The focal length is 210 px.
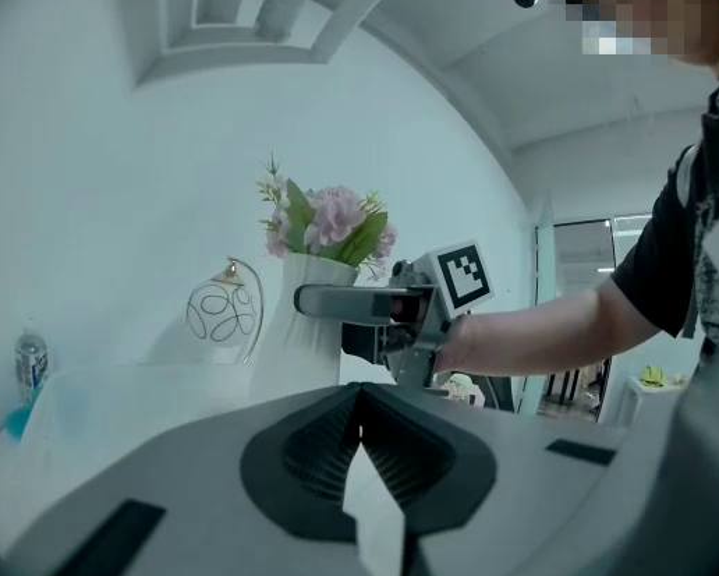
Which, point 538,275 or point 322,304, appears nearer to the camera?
point 322,304

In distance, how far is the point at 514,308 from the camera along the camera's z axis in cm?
164.1

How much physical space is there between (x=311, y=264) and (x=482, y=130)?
8.520 ft

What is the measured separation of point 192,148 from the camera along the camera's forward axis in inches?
15.34

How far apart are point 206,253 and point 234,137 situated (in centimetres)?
33.1

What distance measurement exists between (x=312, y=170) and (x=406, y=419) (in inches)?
26.47

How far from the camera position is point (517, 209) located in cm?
173.5

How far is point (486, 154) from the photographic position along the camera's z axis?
1348 millimetres

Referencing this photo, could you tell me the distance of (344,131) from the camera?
0.638 meters

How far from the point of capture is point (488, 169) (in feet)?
4.383

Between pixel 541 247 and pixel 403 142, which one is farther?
pixel 541 247

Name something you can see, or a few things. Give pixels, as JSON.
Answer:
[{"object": "gold wire basket", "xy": [223, 314]}, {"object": "flowers", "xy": [328, 221]}]

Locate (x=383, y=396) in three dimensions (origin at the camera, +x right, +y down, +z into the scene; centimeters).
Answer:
(1.1, 4.9, 8.9)

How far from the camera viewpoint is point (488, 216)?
1.280 meters

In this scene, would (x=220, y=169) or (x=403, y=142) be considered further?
(x=403, y=142)

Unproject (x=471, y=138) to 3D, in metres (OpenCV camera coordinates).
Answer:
(0.813, -1.066, 1.207)

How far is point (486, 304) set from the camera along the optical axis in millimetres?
1262

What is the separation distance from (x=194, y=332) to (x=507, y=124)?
3.222 meters
